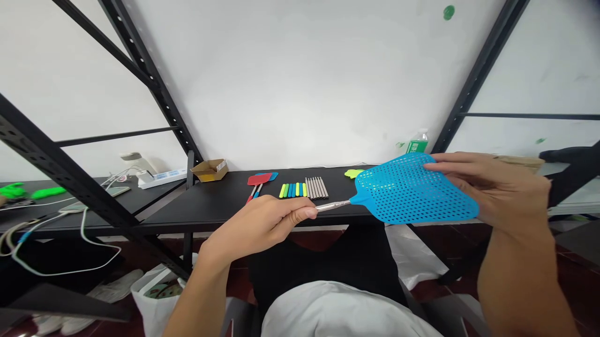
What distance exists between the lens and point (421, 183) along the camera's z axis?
17.4 centimetres

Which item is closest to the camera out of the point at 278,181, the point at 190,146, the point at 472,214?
the point at 472,214

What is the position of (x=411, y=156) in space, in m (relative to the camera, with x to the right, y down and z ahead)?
(0.136, -0.021, 0.188)

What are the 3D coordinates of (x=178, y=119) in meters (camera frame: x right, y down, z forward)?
(-0.507, -0.266, 0.608)

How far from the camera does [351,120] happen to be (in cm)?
64.2

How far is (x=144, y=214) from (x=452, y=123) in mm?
1234

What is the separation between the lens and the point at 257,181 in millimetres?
624

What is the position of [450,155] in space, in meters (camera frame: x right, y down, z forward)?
(0.177, -0.022, 0.179)

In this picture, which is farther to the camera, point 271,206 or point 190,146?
point 190,146

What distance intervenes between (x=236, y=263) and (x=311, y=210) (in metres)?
0.66

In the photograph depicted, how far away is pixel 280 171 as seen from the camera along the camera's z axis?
2.374 ft

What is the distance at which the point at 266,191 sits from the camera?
545 mm

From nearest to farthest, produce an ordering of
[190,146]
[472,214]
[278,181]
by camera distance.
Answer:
[472,214], [278,181], [190,146]

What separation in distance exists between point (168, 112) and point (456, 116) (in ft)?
3.80

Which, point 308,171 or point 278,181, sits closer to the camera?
point 278,181

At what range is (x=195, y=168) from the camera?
64.1 centimetres

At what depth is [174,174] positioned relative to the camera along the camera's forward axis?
68.6cm

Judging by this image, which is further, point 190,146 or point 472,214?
point 190,146

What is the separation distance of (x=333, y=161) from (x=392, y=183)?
55.3 cm

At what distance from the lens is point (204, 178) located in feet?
2.12

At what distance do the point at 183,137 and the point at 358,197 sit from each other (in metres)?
0.79

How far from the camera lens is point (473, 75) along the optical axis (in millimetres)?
521

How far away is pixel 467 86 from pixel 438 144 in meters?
0.30
